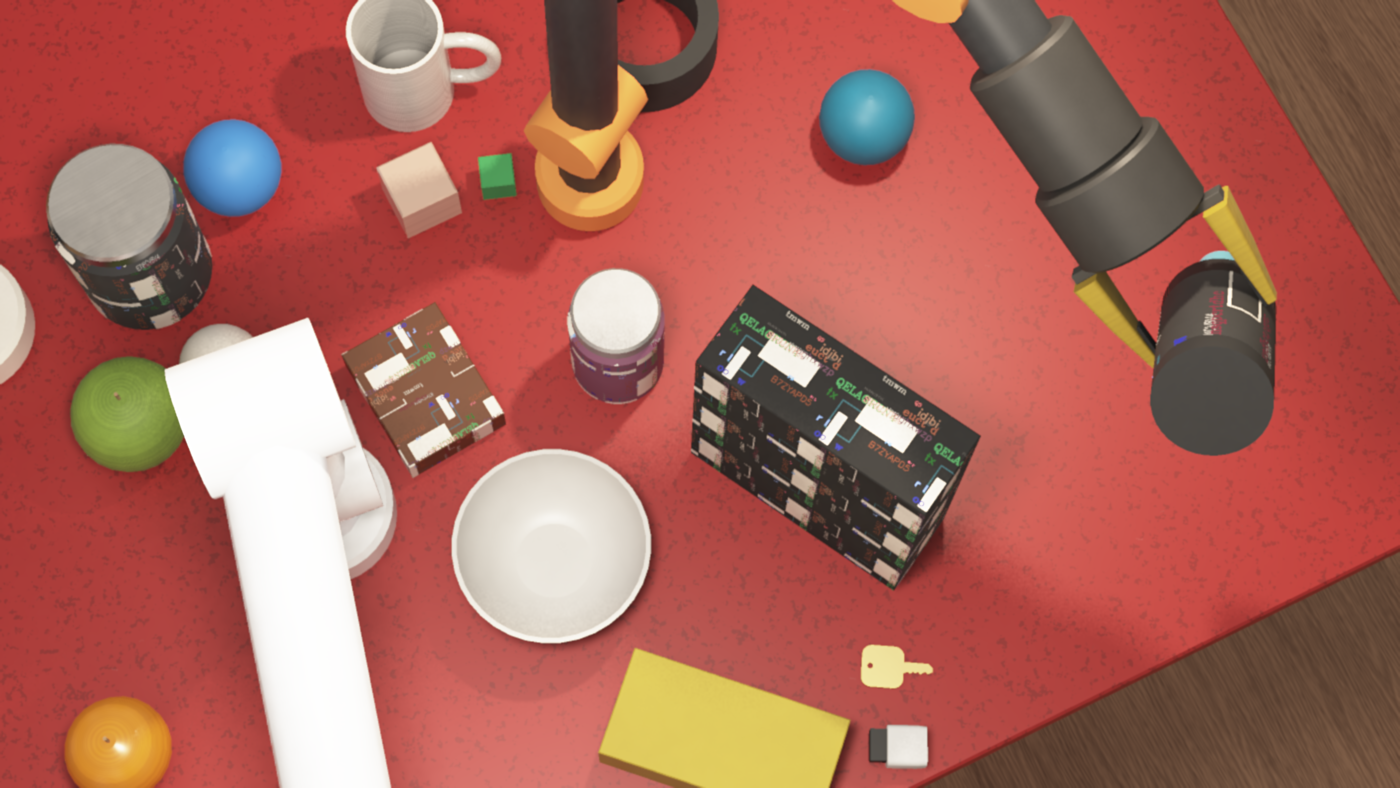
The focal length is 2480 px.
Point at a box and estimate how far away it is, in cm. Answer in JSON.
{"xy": [716, 731], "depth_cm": 159.2}
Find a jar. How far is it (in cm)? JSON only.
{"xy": [129, 236], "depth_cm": 158.7}
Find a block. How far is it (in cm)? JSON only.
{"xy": [419, 190], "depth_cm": 169.9}
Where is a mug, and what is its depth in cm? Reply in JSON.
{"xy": [403, 46], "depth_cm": 176.5}
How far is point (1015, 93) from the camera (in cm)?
130.4
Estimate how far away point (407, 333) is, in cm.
168.3
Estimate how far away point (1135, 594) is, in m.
1.67
